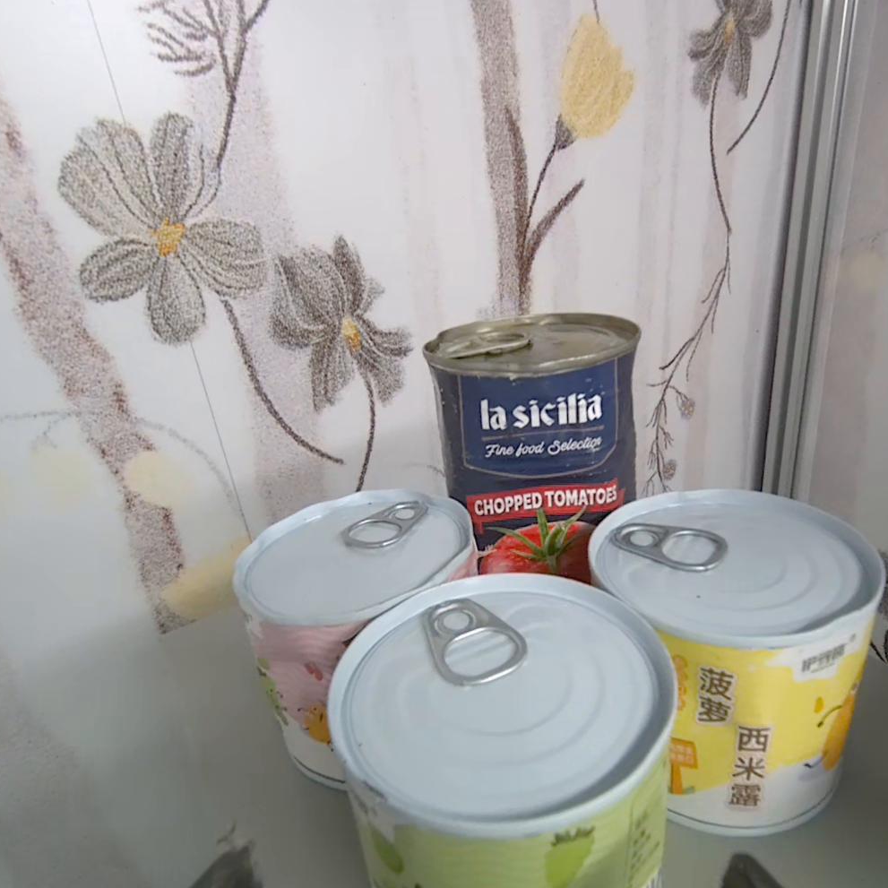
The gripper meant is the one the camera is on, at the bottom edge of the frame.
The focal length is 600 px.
Estimate the straight-line distance from the gripper tips to the green can at (501, 799). I need it in centimeters.
1.4 cm
